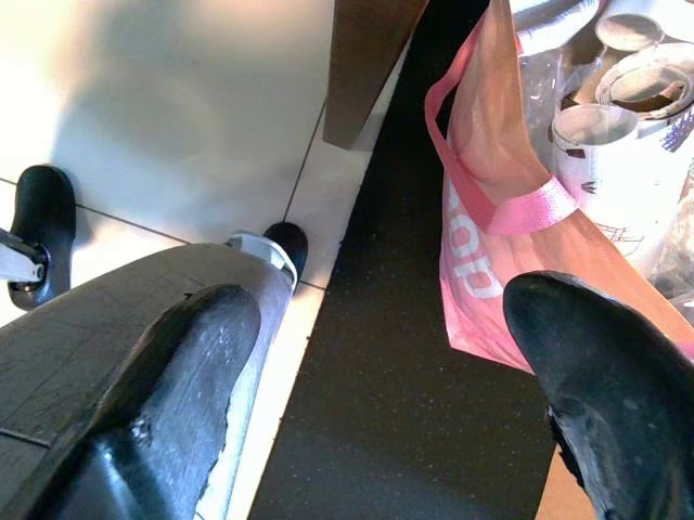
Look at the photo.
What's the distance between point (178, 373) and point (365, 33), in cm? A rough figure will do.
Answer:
I'd say 22 centimetres.
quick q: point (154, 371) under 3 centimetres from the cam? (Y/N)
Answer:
N
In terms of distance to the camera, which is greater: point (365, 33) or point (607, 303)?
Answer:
Point (365, 33) is deeper.
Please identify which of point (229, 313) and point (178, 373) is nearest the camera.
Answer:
Point (178, 373) is the nearer one.
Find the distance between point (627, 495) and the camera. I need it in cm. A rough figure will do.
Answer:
It's about 7 centimetres away.
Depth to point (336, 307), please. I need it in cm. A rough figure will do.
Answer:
Close to 60 centimetres.
